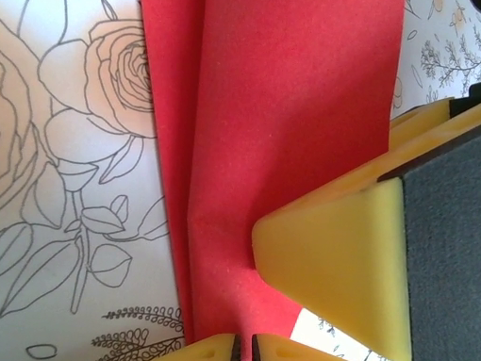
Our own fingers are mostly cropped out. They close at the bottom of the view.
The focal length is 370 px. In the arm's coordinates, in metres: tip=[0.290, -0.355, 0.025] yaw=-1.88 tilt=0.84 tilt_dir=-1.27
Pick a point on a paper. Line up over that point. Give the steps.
Paper: at (55, 289)
Going straight down, the gripper lands at: (224, 340)
Offset right in the image ≈ -0.042 m
Offset up in the image ≈ 0.021 m
Image right, in the arm's axes = (cos(yaw), sin(yaw)) = (cos(-1.88), sin(-1.88)) = (-0.304, -0.953)
Image up, in the arm's axes = (-sin(yaw), cos(yaw)) = (0.953, -0.304)
Move = offset right × image right + offset up × image up = -0.042 × (-0.304, -0.953) + 0.021 × (0.953, -0.304) = (0.033, 0.034) m
New position = tip + move = (0.290, -0.355) + (0.033, 0.034) = (0.323, -0.321) m
Length of the move = √(0.033² + 0.034²) = 0.047 m
Lined up to begin with (within 0.02 m)? 0.047 ≥ 0.02, so no
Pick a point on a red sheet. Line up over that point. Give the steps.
Red sheet: at (277, 77)
Going straight down, the gripper lands at: (224, 340)
Offset right in the image ≈ -0.001 m
Offset up in the image ≈ 0.066 m
Image right, in the arm's axes = (cos(yaw), sin(yaw)) = (cos(-1.88), sin(-1.88)) = (-0.304, -0.953)
Image up, in the arm's axes = (-sin(yaw), cos(yaw)) = (0.953, -0.304)
Move = offset right × image right + offset up × image up = -0.001 × (-0.304, -0.953) + 0.066 × (0.953, -0.304) = (0.063, -0.019) m
New position = tip + move = (0.290, -0.355) + (0.063, -0.019) = (0.353, -0.374) m
Length of the move = √(0.063² + (-0.019)²) = 0.066 m
Lined up to begin with (within 0.02 m)? 0.066 ≥ 0.02, so no
